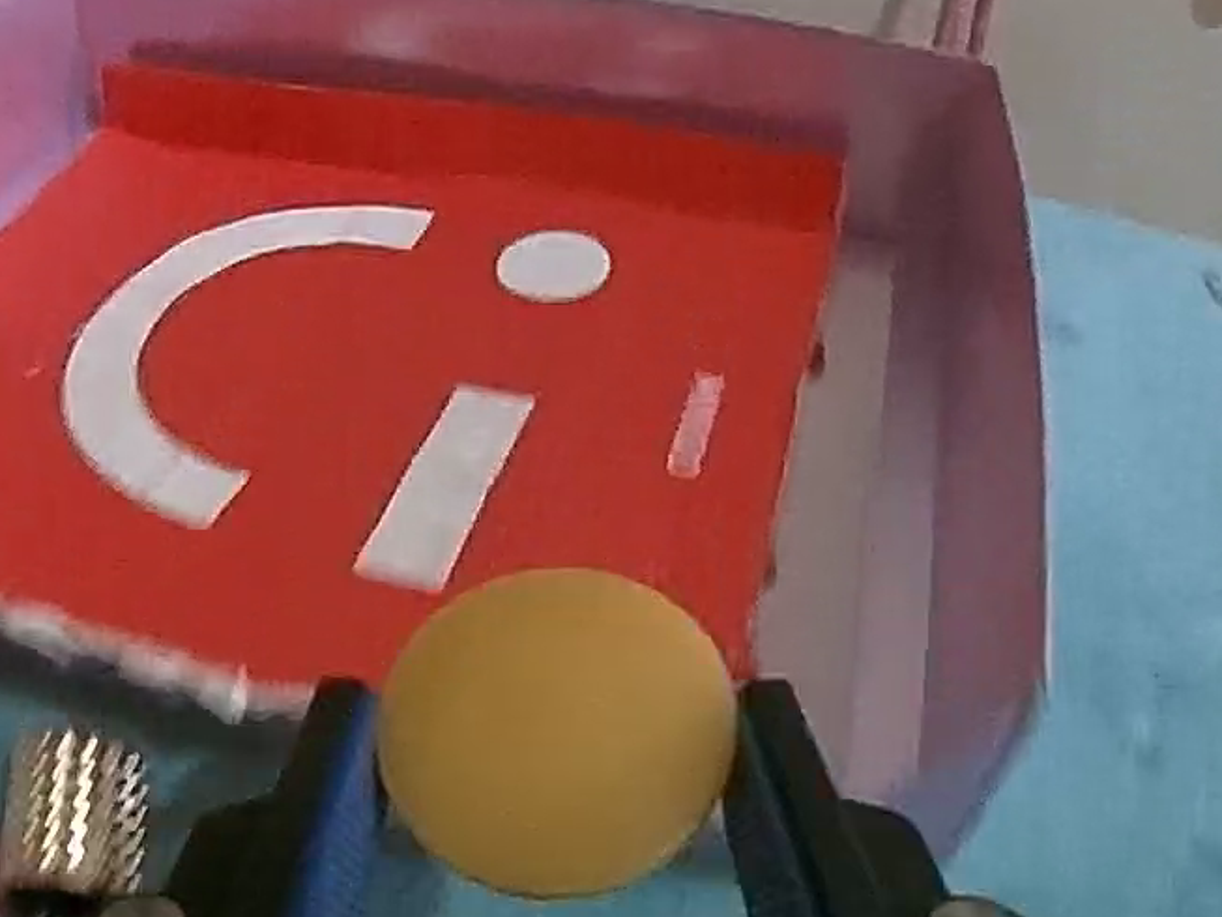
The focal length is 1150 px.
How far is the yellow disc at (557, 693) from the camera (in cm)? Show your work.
Actual span ≈ 3.6 cm
Endpoints: (557, 569), (557, 897)
Apparent span = 897 − 569 = 328 px
Distance = focal length × actual span / apparent span = 1150 × 3.6 / 328 = 12.6 cm
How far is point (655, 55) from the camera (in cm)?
32.6
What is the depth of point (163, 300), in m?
0.315
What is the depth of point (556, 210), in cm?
34.5
